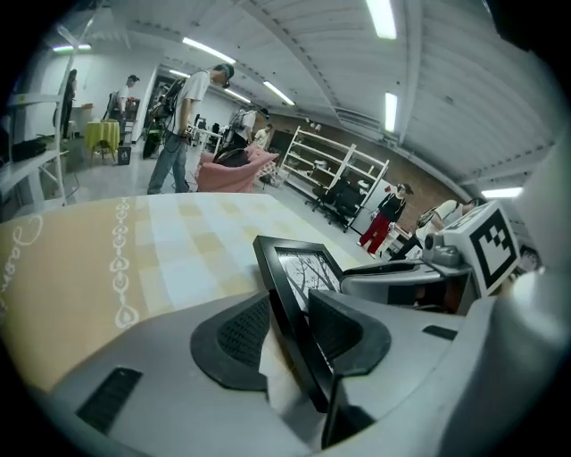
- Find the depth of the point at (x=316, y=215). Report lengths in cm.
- 316.7 centimeters.
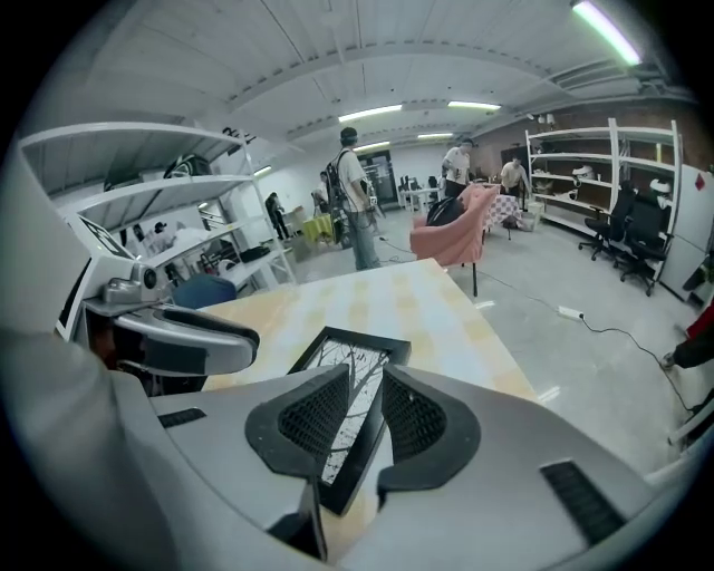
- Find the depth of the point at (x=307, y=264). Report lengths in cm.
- 317.3 centimeters.
